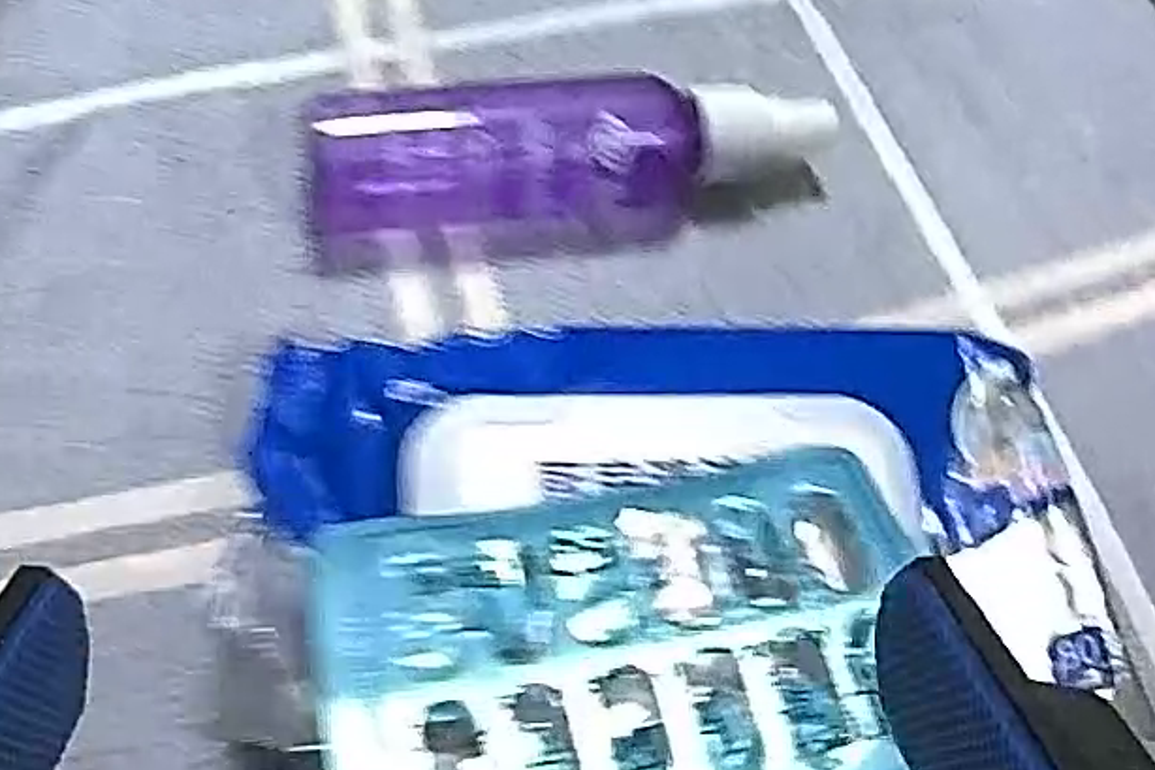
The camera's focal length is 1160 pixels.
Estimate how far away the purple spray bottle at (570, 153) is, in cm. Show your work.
Actual size ~ 4.1 cm
Edges: (566, 76), (577, 253)
Apparent size = sqrt((577 - 566)**2 + (253 - 76)**2) = 177 px
Distance = focal length * actual size / apparent size = 1160 * 4.1 / 177 = 26.9 cm
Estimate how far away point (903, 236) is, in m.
0.275
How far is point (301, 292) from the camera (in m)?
0.257
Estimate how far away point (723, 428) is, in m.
0.207
